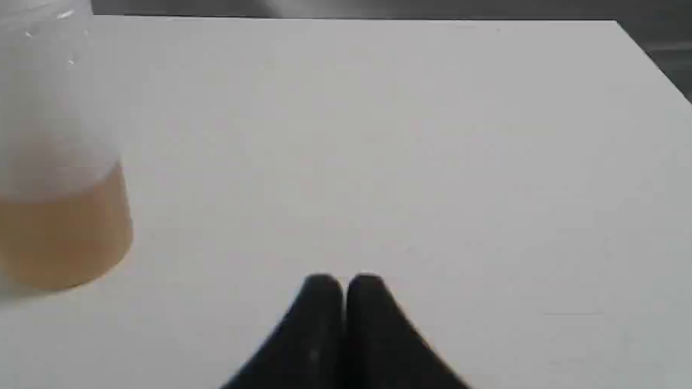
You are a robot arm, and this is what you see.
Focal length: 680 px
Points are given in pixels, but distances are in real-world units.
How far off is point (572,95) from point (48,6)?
43.6 centimetres.
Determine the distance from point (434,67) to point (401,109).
8.9 centimetres.
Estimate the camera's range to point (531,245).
41.4 centimetres.
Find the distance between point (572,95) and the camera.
58.3 centimetres.
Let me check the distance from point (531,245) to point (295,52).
29.9 centimetres.
